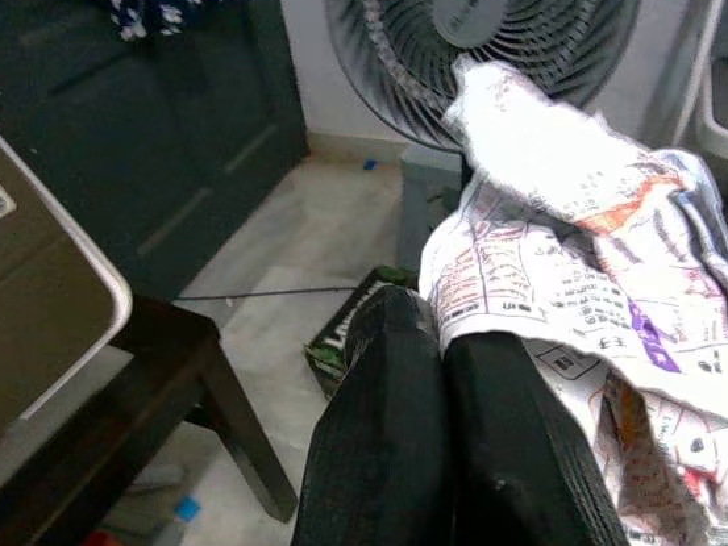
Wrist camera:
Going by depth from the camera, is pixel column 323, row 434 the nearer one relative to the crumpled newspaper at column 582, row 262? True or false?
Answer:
true
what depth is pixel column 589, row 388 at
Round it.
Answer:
around 9 centimetres
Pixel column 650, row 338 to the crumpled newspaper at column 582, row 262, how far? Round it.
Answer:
around 2 centimetres
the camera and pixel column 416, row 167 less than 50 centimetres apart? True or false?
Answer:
false
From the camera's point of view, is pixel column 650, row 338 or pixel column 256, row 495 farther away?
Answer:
pixel column 256, row 495
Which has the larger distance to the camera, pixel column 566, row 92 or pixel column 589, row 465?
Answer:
pixel column 566, row 92
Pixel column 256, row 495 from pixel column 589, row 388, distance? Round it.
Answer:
around 77 centimetres
